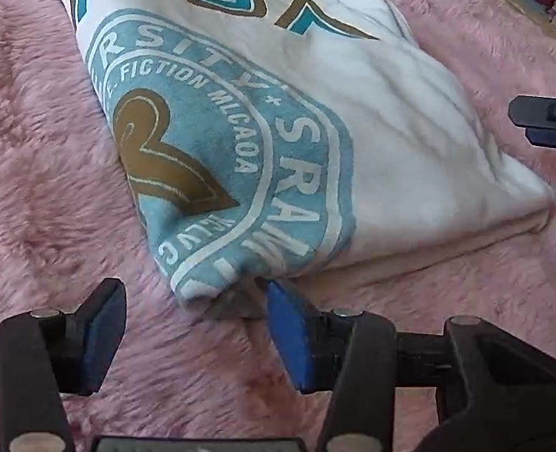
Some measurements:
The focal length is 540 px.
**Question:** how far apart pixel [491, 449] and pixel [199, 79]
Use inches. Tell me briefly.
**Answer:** The estimated distance from pixel [199, 79] to pixel [491, 449] is 7.4 inches.

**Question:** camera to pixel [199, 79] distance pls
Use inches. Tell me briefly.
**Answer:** Pixel [199, 79] has a depth from the camera of 8.4 inches.

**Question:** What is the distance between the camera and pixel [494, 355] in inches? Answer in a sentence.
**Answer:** The distance between the camera and pixel [494, 355] comes out to 3.5 inches.

